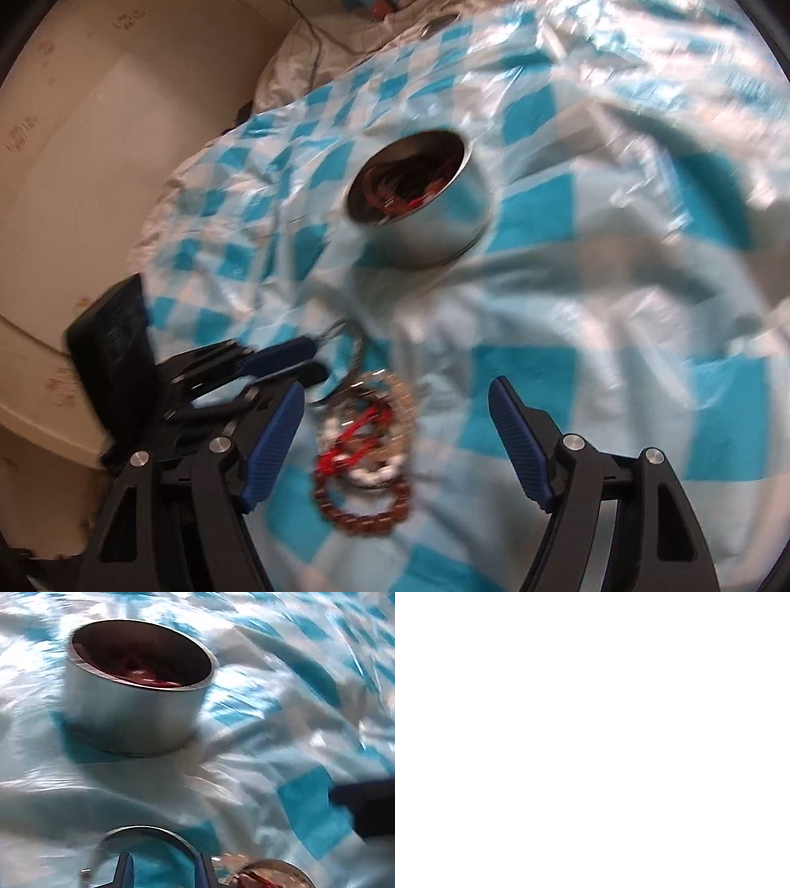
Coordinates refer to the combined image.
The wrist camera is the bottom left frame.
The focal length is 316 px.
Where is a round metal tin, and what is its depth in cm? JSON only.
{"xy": [140, 696], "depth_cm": 15.8}
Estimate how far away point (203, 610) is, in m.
0.341
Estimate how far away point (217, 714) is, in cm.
22.8
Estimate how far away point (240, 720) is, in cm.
22.4
